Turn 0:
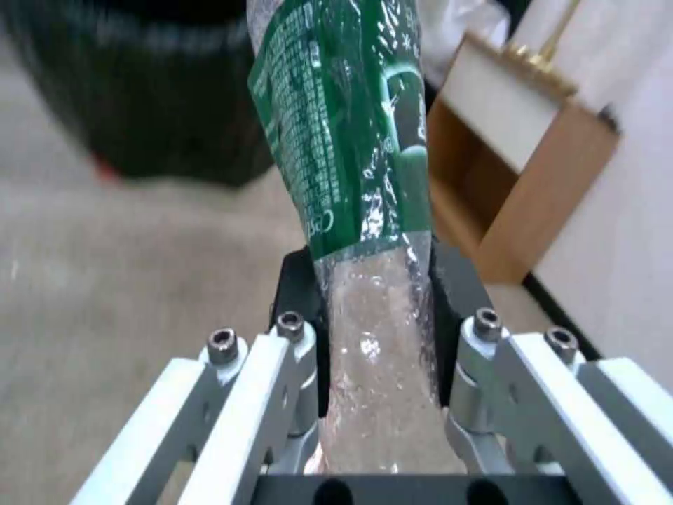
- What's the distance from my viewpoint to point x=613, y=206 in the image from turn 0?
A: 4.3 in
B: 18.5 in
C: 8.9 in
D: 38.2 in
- D
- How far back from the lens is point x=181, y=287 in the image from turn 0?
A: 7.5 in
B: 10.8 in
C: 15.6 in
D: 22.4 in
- D
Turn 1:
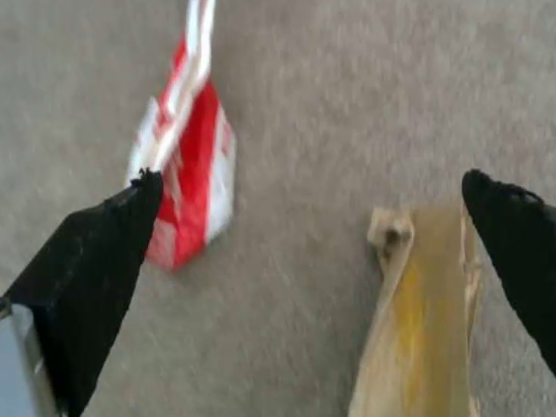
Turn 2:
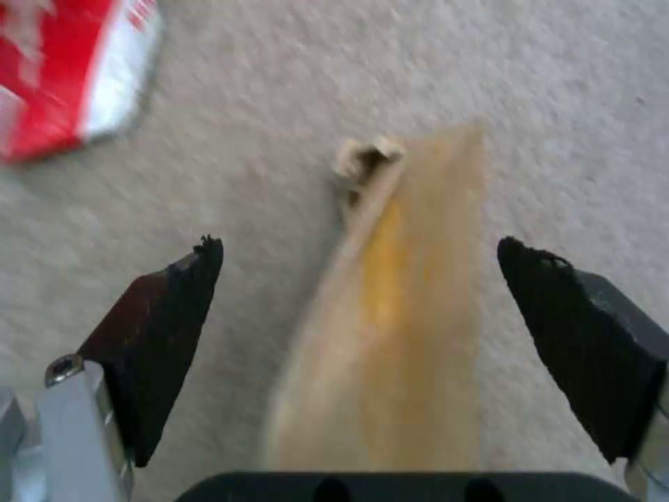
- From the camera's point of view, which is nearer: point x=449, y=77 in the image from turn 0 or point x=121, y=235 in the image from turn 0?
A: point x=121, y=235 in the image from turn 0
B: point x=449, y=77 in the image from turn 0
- A
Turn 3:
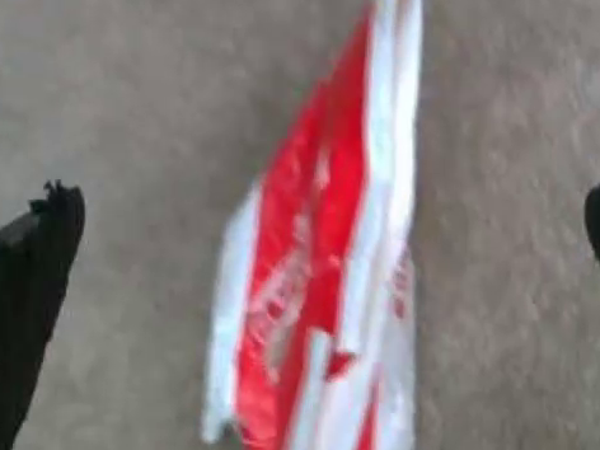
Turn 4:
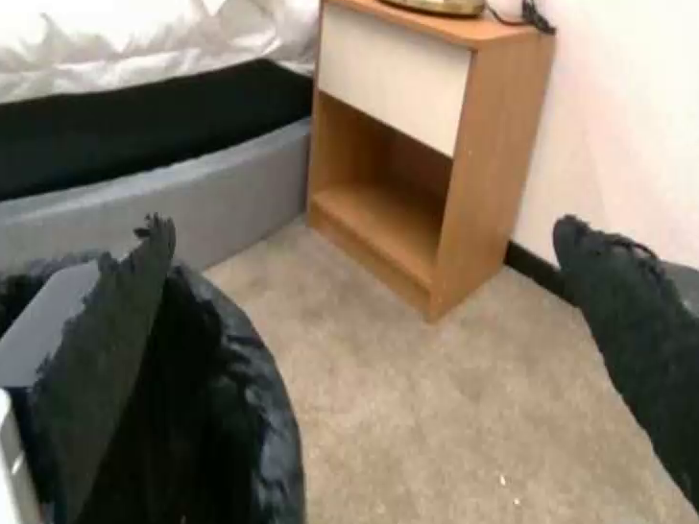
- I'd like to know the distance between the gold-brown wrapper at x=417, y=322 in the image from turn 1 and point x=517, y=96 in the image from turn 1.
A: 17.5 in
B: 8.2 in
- B
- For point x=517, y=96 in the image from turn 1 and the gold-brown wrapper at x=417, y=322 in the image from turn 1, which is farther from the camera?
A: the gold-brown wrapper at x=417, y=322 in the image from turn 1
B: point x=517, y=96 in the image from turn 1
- B
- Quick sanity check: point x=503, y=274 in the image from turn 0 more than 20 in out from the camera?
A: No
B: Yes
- B
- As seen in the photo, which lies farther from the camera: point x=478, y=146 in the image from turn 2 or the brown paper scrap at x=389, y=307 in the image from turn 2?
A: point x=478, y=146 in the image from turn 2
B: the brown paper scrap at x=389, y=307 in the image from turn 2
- A
